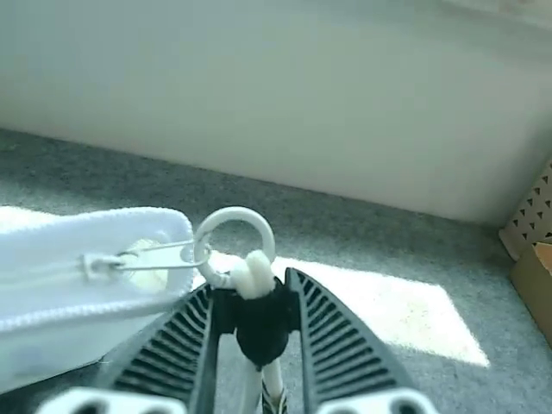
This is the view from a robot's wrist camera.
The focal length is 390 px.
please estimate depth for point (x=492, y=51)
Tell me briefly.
I'd say 39.5 cm.

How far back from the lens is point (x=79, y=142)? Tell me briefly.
46.9 cm, roughly.

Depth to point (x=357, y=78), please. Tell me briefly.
41.4 cm.

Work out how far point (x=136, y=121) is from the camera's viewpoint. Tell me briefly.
Looks like 45.1 cm.

